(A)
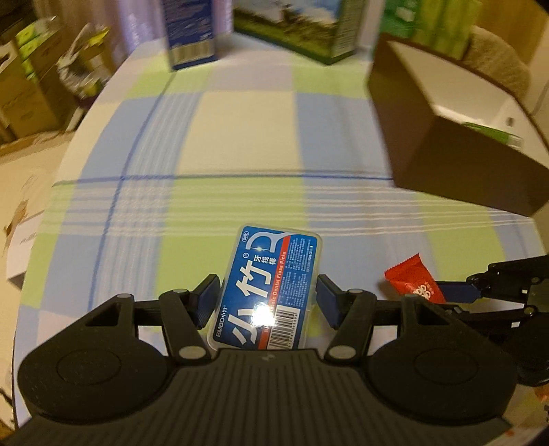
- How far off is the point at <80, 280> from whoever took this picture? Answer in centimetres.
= 21.1
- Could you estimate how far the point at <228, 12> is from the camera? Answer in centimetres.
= 46.3
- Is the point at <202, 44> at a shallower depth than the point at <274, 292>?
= no
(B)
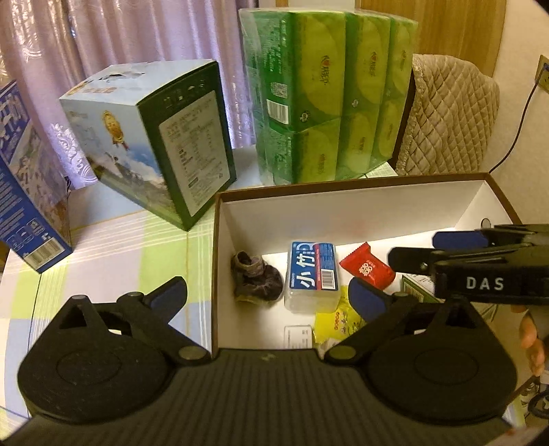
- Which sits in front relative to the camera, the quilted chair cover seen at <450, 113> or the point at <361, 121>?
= point at <361, 121>
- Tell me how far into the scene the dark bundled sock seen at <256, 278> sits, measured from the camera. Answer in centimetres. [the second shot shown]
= 26.9
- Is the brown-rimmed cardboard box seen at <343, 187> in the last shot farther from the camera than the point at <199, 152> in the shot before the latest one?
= no
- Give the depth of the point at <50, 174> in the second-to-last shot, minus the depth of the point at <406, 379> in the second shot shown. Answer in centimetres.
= 56.6
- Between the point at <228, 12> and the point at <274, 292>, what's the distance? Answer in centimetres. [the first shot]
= 63.4
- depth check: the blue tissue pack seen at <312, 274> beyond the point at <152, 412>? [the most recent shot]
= yes
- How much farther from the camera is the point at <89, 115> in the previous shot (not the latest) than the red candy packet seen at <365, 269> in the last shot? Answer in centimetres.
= 5.8
